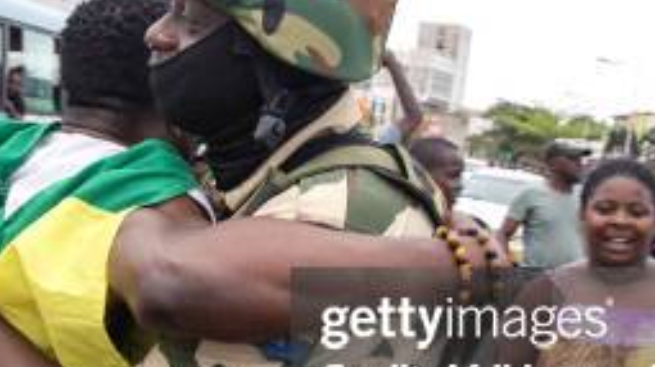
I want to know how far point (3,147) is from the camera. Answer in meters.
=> 1.540 meters
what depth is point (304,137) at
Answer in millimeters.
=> 1421 millimeters
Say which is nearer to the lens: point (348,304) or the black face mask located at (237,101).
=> point (348,304)
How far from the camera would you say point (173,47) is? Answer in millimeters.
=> 1476 millimeters
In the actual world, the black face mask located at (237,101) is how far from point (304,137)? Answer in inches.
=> 3.4 inches
